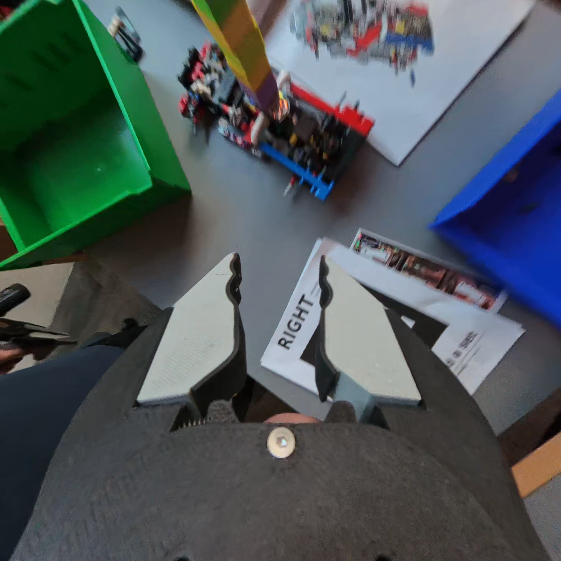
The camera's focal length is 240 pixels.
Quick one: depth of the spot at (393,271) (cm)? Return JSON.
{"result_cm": 31.9}
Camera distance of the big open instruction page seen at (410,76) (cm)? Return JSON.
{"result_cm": 27.7}
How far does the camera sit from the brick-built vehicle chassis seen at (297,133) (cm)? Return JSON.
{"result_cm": 25.5}
